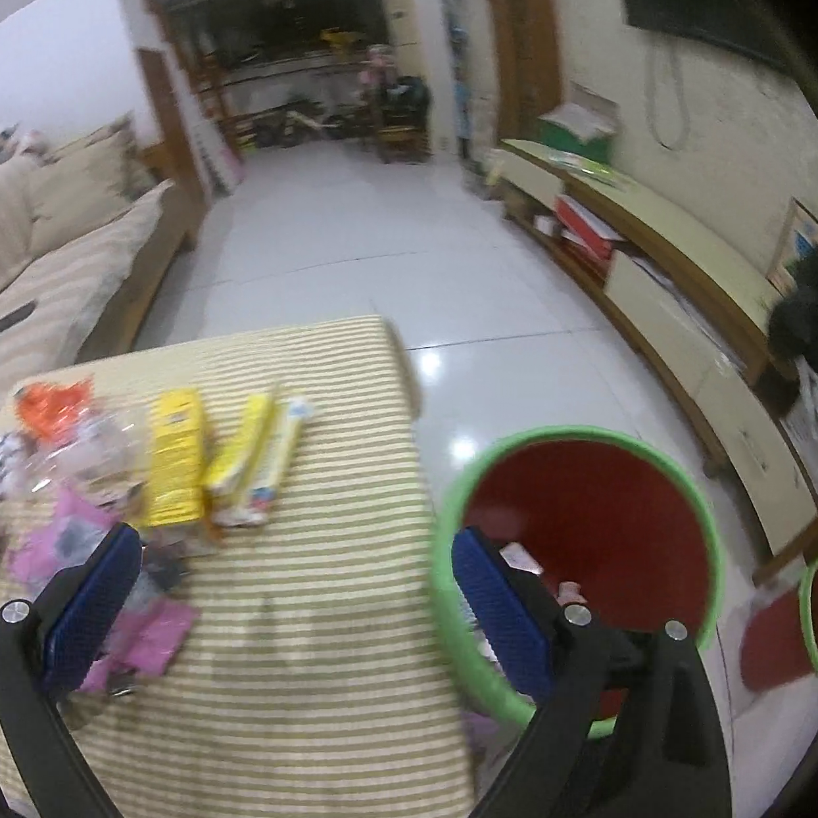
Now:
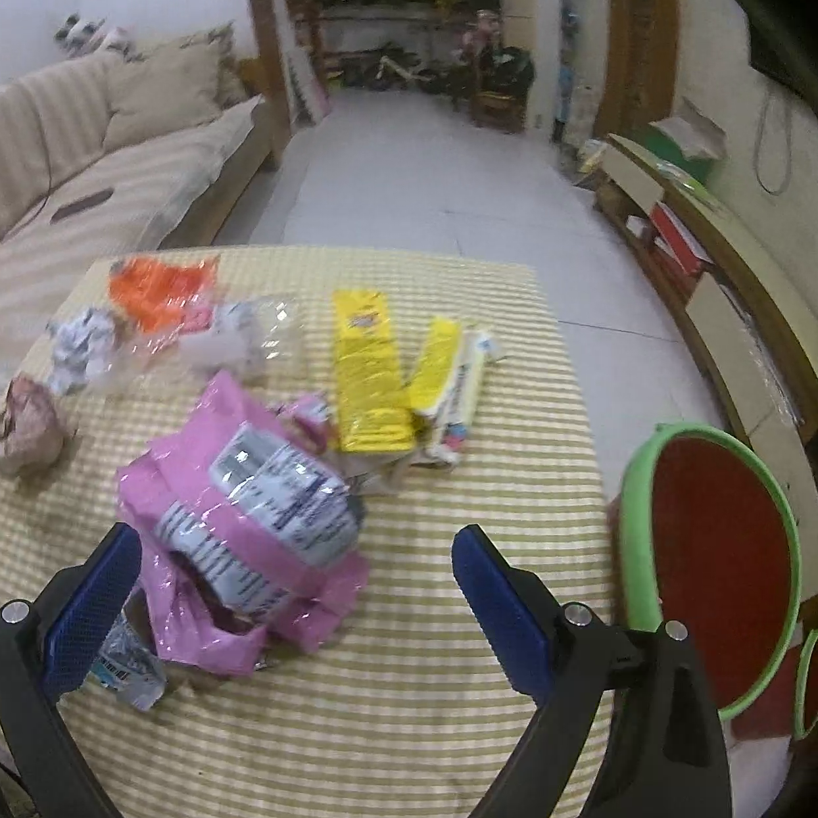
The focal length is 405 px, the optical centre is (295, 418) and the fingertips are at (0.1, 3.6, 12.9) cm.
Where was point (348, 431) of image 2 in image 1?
[150, 511]
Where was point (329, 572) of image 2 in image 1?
[149, 617]
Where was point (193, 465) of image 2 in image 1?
[49, 554]
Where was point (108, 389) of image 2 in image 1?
[24, 495]
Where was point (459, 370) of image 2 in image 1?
[270, 439]
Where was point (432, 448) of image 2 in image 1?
[238, 512]
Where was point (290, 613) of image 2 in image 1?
[130, 651]
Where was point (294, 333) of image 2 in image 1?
[137, 434]
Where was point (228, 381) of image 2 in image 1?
[66, 488]
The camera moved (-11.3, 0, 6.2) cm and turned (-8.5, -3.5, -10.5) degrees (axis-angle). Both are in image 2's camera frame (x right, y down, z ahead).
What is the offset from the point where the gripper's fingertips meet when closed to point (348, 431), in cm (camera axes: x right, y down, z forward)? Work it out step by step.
Same point in image 1: (150, 511)
Lens distortion: small
Without the rotation = (150, 511) rotated by (8.5, 3.5, 10.5) degrees = (171, 424)
Parallax in x = 171 − 348 = -177 px
Pixels from centre = 171 − 295 = -124 px
Depth = (focal length × move right − pixels from centre × move ahead) / parallax = (405 × (-11.3) − (-124) × 6.2) / (-177) = (-4576.5 − (-768.8)) / (-177) = -3807.7 / (-177) = 21.5 cm
Right of the camera = (x − centre x) × depth / focal length = (348 − 295) × 21.5 / 405 = 2.8 cm
Down from the camera = (y − centre y) × depth / focal length = (431 − 418) × 21.5 / 405 = 0.7 cm
Offset = (right, down, depth) − fingertips = (2.8, 0.7, 21.5) − (0.1, 3.6, 12.9) = (2.7, -2.9, 8.6) cm
Between the fingers? no
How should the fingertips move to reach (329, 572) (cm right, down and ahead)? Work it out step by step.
Same point in image 1: (149, 617)
Lens distortion: too large to triangulate
Depth by eye ≈ 18.2 cm
Right of the camera ≈ 1.6 cm
Down from the camera ≈ 7.3 cm
Offset = (right, down, depth) − fingertips = (1.6, 7.3, 18.2) − (0.1, 3.6, 12.9) = (1.5, 3.7, 5.3) cm
Between the fingers? no
